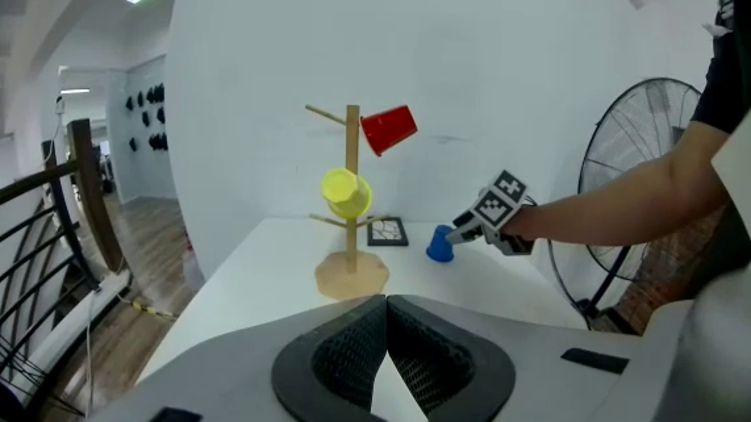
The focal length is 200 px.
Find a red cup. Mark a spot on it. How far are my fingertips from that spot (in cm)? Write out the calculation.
Where the fingertips would meet: pixel (393, 290), depth ≈ 11.0 cm
Red cup: pixel (386, 128), depth ≈ 29.1 cm
Ahead = object depth - fingertip depth = 29.1 - 11.0 = 18.1 cm
Right of the fingertips ≈ 0.1 cm
Down from the fingertips ≈ -16.2 cm
Distance = √(ahead² + right² + down²) = √(18.1² + 0.1² + (-16.2)²) = 24.3 cm
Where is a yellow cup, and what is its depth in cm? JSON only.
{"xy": [345, 191], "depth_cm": 24.9}
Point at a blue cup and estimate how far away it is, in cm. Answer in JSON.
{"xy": [438, 250], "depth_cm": 47.9}
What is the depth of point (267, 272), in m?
0.398
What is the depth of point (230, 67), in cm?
46.1
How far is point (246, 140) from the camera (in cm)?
54.6
